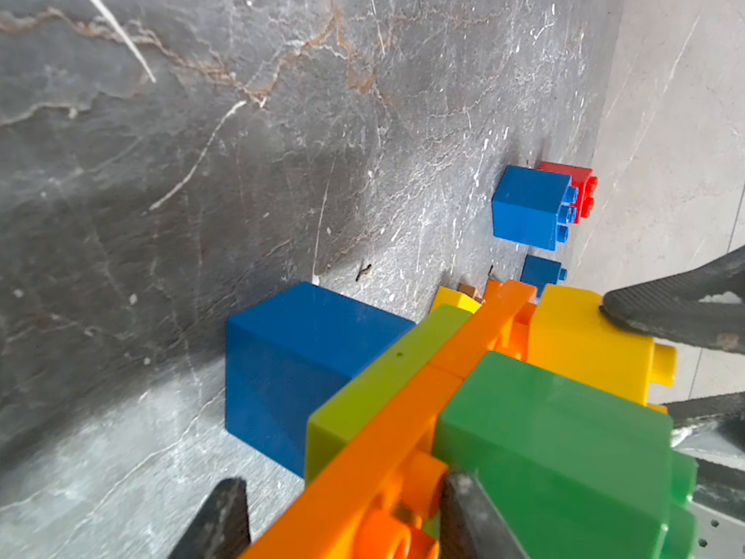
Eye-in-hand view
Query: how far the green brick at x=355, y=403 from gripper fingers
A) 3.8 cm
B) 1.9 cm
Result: B) 1.9 cm
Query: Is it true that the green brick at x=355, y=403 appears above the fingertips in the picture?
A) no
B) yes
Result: B) yes
